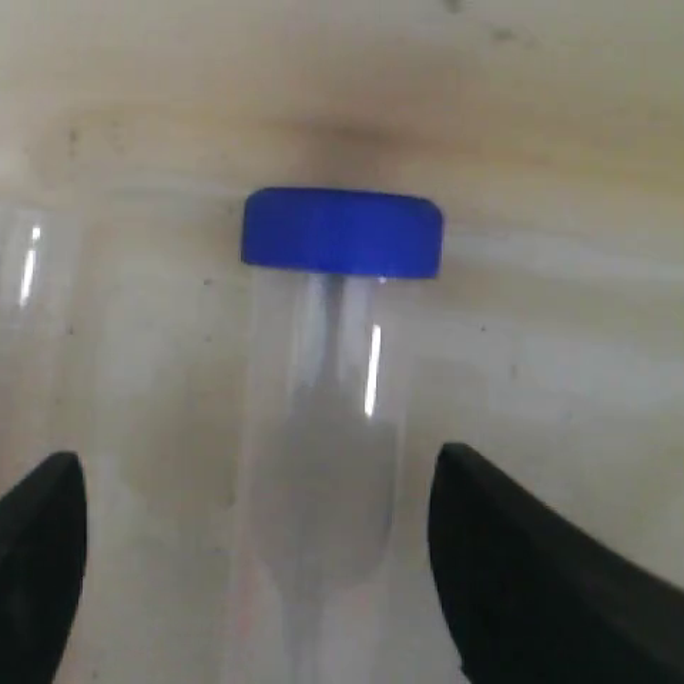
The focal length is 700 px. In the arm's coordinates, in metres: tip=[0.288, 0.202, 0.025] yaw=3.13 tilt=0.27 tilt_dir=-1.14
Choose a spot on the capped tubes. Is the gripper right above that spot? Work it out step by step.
Capped tubes: at (325, 429)
Where the gripper would land: (267, 455)
Offset right in the picture ≈ 0.011 m
Offset up in the picture ≈ 0.006 m
Picture right, in the arm's axes = (cos(yaw), sin(yaw)) = (cos(3.13), sin(3.13)) = (-1.000, 0.012)
Picture up, in the arm's axes = (-sin(yaw), cos(yaw)) = (-0.012, -1.000)
Move = offset right · picture right + offset up · picture up = 0.011 · (-1.000, 0.012) + 0.006 · (-0.012, -1.000) = (-0.011, -0.006) m
Goal = tip + move = (0.288, 0.202) + (-0.011, -0.006) = (0.277, 0.196) m
Distance to move = √((-0.011)² + (-0.006)²) = 0.013 m
Lined up (within 0.02 m)? 0.013 < 0.02, so yes
